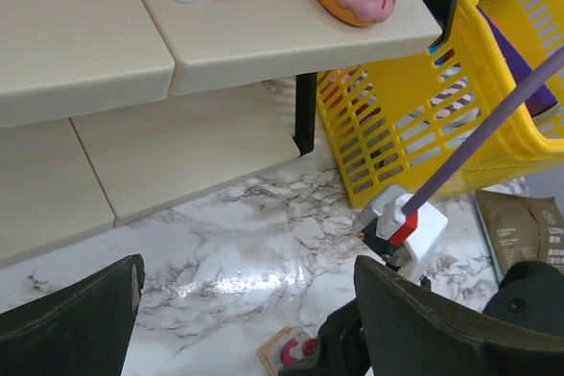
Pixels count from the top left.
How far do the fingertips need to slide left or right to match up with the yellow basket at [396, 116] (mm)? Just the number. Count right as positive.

151

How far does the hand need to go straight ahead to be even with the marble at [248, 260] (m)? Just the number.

0.146

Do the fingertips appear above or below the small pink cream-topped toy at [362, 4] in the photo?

below

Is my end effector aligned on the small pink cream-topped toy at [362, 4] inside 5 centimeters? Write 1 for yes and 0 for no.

0

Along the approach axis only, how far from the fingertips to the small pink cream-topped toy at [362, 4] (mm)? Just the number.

152

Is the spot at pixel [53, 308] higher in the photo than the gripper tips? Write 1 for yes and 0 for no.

0

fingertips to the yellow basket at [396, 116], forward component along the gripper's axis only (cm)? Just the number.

26.3

